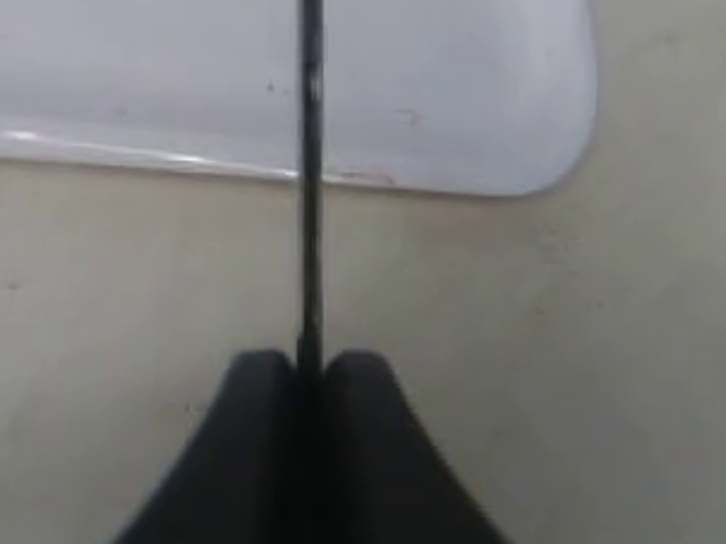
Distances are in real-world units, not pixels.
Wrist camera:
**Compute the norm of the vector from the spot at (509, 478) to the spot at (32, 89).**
around 122 millimetres

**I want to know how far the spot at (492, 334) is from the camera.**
around 250 millimetres

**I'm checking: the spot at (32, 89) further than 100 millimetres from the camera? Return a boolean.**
true

